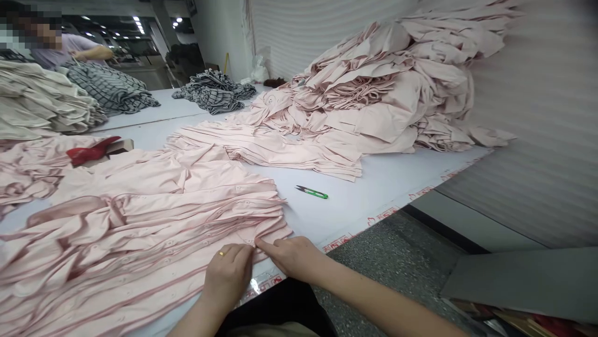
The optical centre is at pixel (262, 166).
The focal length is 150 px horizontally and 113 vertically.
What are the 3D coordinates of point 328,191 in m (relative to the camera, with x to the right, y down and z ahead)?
(0.208, 0.105, 0.463)

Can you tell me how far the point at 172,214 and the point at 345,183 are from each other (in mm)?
532

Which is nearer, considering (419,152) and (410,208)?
(419,152)

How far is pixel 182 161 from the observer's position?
53.1 cm

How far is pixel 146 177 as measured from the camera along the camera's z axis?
43.1cm

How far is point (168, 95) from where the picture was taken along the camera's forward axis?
1459 millimetres

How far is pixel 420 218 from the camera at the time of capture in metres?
1.30

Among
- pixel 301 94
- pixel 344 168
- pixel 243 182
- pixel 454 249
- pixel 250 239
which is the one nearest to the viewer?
pixel 250 239

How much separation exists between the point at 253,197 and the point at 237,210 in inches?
2.42

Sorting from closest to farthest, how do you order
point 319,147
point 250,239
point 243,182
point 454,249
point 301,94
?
point 250,239, point 243,182, point 319,147, point 301,94, point 454,249

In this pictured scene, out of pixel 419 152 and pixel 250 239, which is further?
pixel 419 152

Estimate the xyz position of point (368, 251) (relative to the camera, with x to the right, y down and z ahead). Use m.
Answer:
(0.748, 0.803, 1.039)

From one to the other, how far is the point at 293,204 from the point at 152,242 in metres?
0.37

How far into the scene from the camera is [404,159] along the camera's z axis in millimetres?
599

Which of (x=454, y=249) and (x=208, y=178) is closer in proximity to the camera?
(x=208, y=178)

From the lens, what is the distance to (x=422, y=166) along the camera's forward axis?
0.57 meters

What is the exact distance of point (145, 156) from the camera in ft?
1.93

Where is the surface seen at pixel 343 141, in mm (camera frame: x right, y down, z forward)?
(336, -140, 611)

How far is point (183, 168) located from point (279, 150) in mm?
371

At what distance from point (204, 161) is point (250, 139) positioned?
212 mm

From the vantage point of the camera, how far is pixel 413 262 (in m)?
1.03

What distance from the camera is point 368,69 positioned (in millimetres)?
496

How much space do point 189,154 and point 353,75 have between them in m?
0.71
